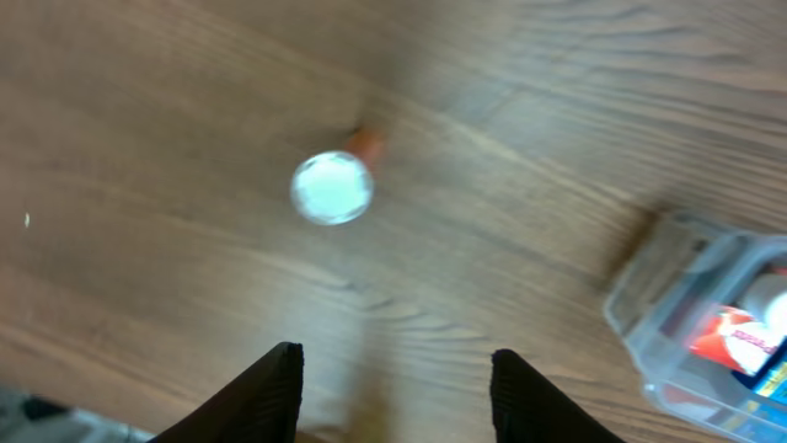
If the white cap at column 332, row 179 were moved to the right, would it end up farther from the gripper? Write 1 for yes and 0 for no.

0

Given the location of the container at column 695, row 266, what camera-frame translation (left/right, up/down, forward/back) would bring the white cap at column 332, row 179 to it? Give it in metres.

right by 0.225, down by 0.048 and forward by 0.078

